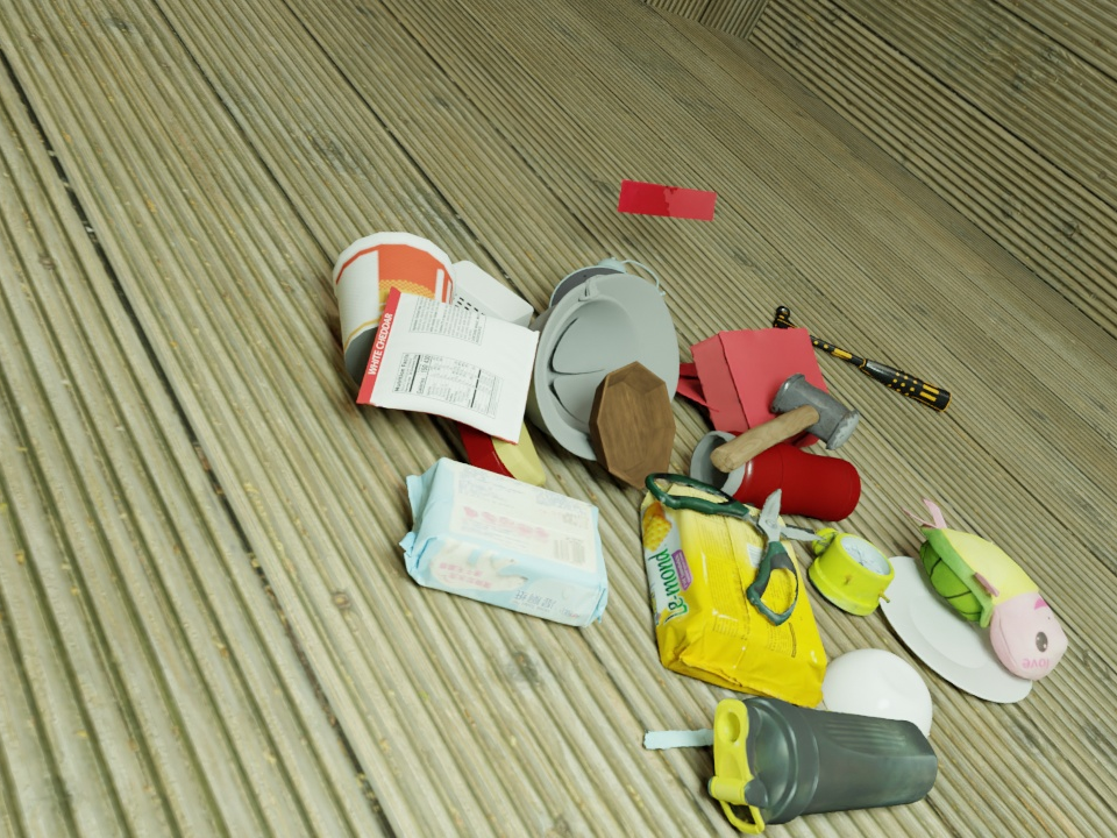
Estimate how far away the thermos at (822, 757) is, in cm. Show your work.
Edges: (712, 754), (937, 772)
Actual size across the line of sight ≈ 18.4 cm
Size in the image = √((937 - 712)² + (772 - 754)²) = 226 px
Focal length ≈ 1070 px
Distance from the camera = focal length × actual size / size in the image = 1070 × 18.4 / 226 = 87.1 cm
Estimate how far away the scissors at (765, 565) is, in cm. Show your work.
Edges: (650, 474), (787, 620)
Actual size across the line of sight ≈ 19.1 cm
Size in the image = √((787 - 650)² + (620 - 474)²) = 200 px
Distance from the camera = focal length × actual size / size in the image = 1070 × 19.1 / 200 = 102.2 cm
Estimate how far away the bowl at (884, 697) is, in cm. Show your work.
Edges: (824, 676), (932, 703)
Actual size across the line of sight ≈ 10.6 cm
Size in the image = √((932 - 824)² + (703 - 676)²) = 111 px
Distance from the camera = focal length × actual size / size in the image = 1070 × 10.6 / 111 = 102.2 cm
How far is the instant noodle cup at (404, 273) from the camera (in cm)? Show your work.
Edges: (358, 239), (358, 386)
Actual size across the line of sight ≈ 14.5 cm
Size in the image = 386 - 239 = 147 px
Distance from the camera = focal length × actual size / size in the image = 1070 × 14.5 / 147 = 105.5 cm
